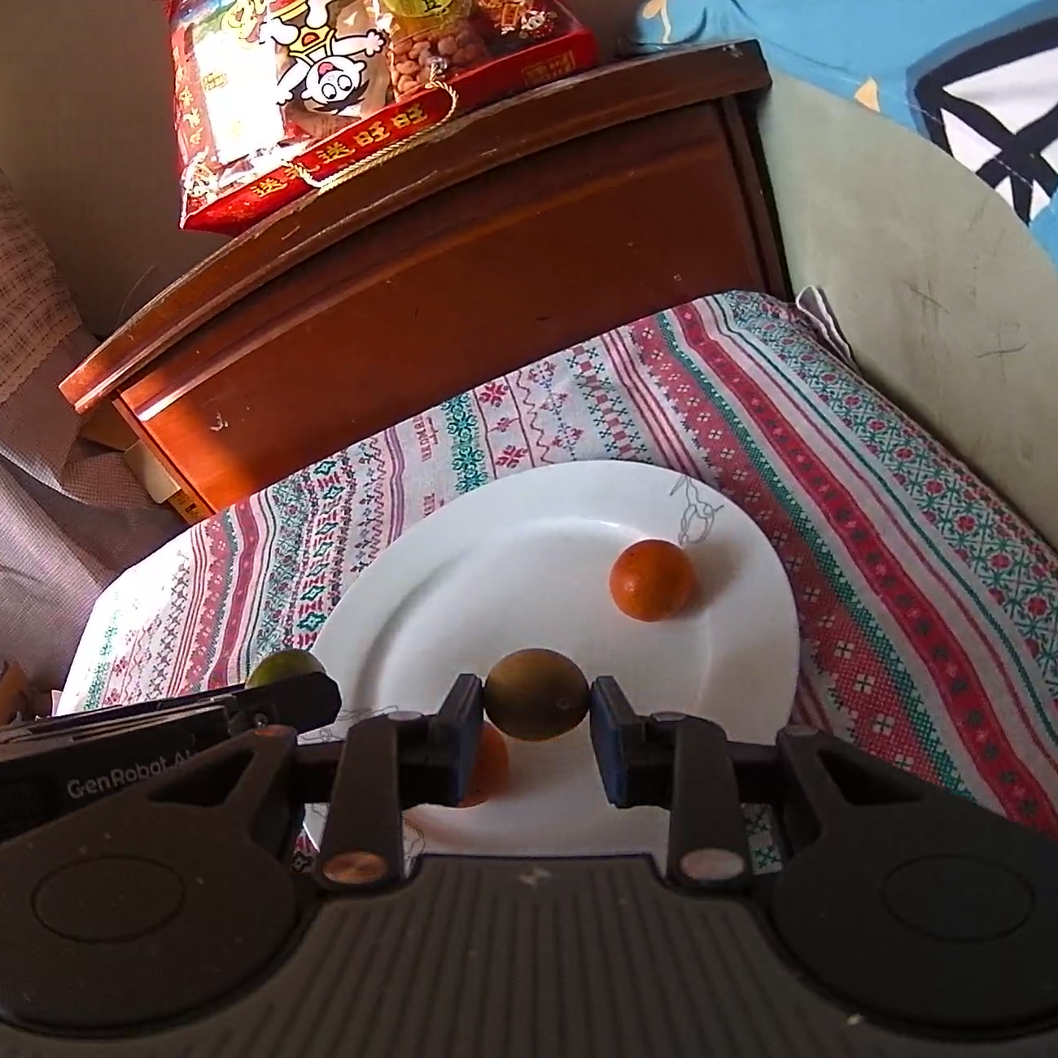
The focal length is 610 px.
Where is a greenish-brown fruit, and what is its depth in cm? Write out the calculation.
Position in the image: (536, 692)
Edge pixels: (537, 649), (537, 741)
Apparent span = 741 − 649 = 92 px
Physical span ≈ 2.2 cm
Depth = focal length × physical span / apparent span = 610 × 2.2 / 92 = 14.6 cm
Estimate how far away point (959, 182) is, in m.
0.133
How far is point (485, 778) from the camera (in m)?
0.178
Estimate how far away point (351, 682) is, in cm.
24.4
